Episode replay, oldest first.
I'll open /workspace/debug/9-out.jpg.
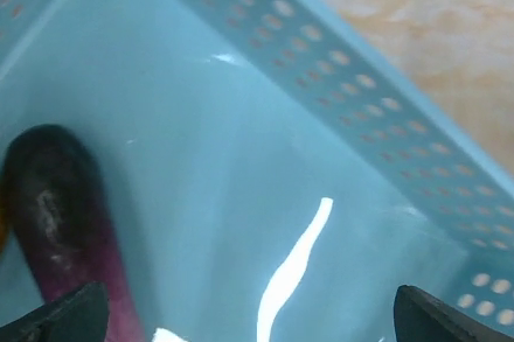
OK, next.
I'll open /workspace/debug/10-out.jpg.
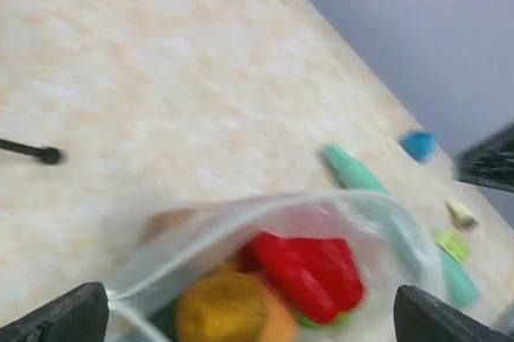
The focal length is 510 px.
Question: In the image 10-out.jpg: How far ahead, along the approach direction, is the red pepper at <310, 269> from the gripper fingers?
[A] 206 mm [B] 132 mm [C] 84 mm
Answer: B

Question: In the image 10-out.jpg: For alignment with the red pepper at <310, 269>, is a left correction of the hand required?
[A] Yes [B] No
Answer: B

